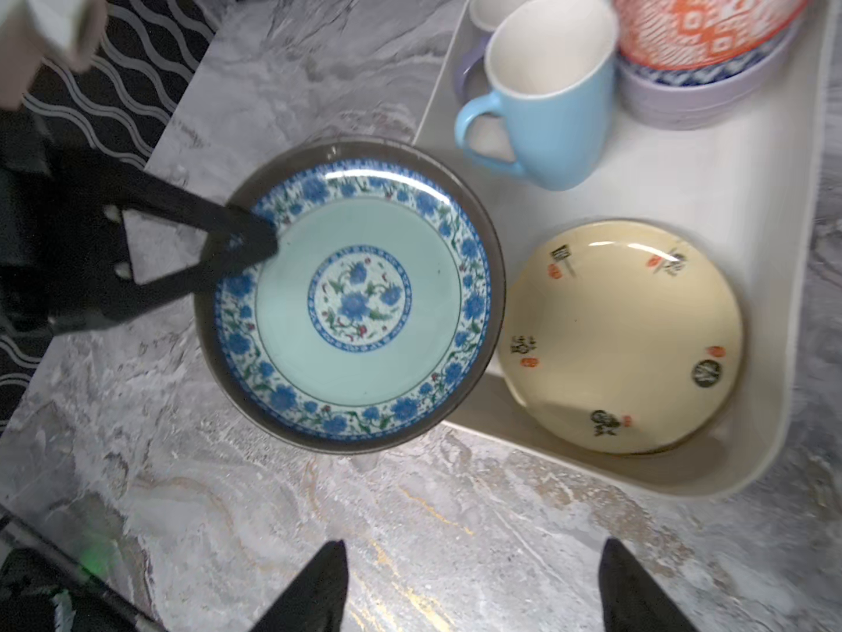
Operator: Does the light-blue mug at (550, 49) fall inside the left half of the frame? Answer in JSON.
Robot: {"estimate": "no"}
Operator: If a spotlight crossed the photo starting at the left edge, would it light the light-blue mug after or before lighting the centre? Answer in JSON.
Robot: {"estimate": "after"}
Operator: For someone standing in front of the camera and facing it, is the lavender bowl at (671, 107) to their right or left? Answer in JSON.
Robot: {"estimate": "left"}
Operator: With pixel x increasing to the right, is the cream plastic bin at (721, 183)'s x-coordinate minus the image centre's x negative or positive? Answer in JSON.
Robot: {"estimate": "positive"}
